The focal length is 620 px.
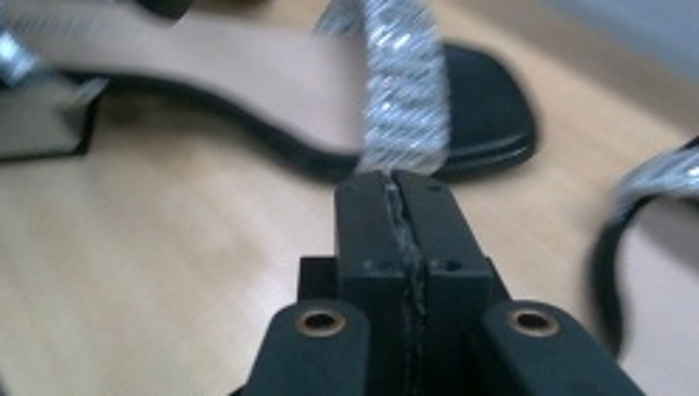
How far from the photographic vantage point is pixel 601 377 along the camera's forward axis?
0.064 meters

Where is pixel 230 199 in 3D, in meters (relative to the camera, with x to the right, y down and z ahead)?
(-0.047, 0.001, 0.242)

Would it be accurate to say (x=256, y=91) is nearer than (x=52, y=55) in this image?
No

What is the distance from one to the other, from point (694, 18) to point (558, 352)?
300mm

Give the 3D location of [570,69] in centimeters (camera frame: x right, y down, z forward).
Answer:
(10.5, -6.2, 29.5)

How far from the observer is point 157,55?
242mm

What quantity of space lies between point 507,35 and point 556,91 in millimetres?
46

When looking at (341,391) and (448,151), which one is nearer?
(341,391)

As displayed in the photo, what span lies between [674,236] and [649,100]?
9.2cm

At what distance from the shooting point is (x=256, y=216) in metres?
0.237

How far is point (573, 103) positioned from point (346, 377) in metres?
0.247

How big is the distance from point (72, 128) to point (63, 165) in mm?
16

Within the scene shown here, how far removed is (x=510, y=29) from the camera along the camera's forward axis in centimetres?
31.6

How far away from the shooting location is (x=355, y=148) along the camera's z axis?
24.2cm

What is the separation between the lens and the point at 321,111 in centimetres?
25.5

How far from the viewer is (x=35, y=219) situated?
0.235m

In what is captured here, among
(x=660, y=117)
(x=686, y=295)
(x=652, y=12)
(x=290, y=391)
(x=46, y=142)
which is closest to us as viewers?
(x=290, y=391)

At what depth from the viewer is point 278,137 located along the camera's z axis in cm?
24.3

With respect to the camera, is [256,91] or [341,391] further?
[256,91]

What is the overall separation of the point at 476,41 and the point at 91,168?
19.2 cm

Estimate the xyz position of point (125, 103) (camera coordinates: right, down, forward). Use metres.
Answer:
(-0.103, -0.044, 0.278)

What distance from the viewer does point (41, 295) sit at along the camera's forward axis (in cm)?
21.3

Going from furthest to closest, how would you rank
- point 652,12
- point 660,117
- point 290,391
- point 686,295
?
point 652,12, point 660,117, point 686,295, point 290,391
